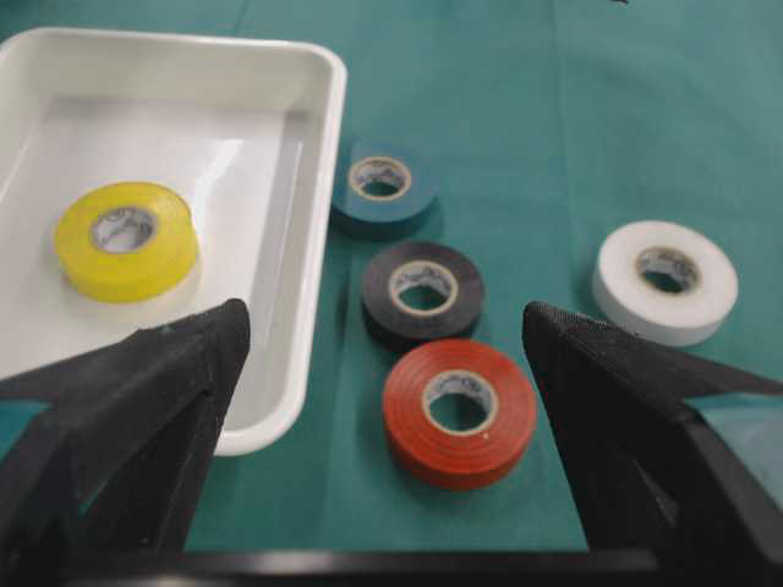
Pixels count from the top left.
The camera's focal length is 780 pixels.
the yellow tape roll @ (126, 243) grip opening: 0.070 m
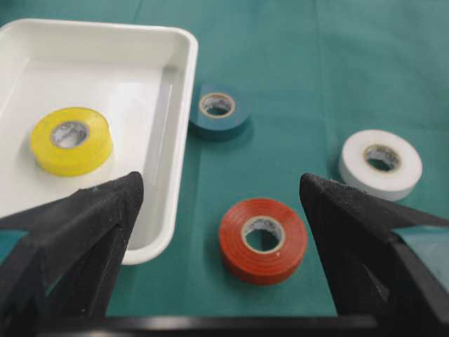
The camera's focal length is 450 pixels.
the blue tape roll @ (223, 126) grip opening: 0.055 m
